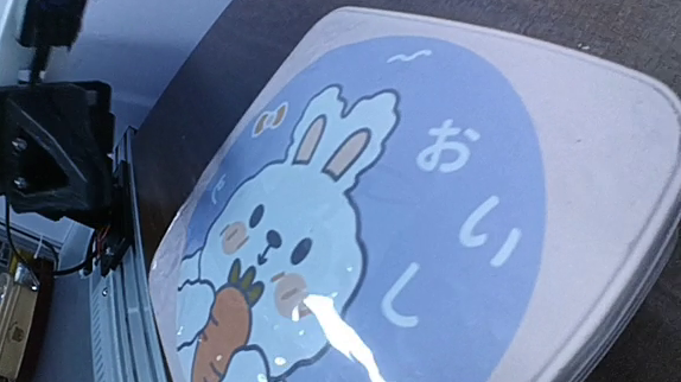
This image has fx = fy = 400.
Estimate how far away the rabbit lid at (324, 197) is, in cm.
13.2
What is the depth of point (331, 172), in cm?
13.1
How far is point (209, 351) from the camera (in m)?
0.142
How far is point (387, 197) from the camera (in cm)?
11.0
